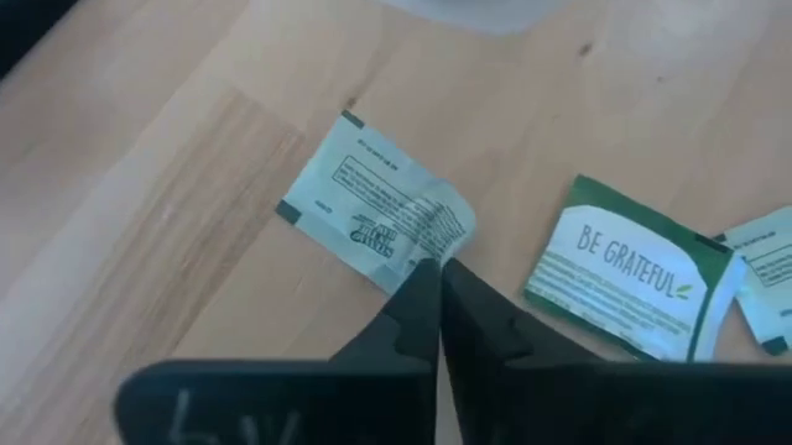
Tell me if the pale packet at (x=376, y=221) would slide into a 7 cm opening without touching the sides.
yes

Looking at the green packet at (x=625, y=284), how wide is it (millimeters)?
approx. 50 mm

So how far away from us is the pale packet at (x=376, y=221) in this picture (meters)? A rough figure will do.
approx. 0.11 m

